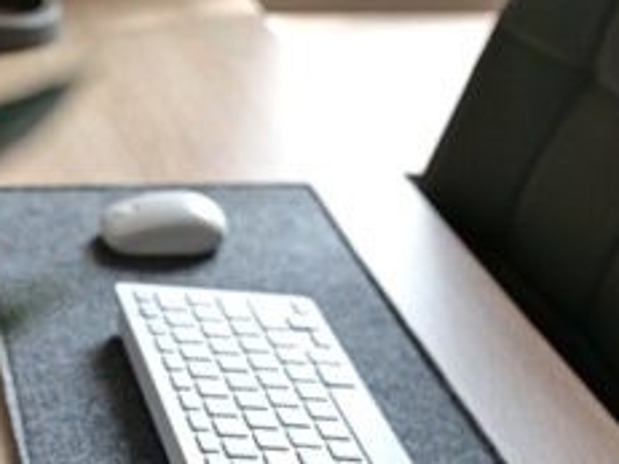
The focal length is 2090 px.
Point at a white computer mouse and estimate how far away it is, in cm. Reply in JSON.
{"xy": [164, 223], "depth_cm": 141.8}
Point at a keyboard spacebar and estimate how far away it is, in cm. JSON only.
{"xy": [376, 438], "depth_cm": 121.4}
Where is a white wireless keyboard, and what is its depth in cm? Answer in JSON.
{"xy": [288, 457], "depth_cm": 118.2}
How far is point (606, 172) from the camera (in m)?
1.56
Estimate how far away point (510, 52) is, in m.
1.68
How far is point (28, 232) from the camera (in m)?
1.46
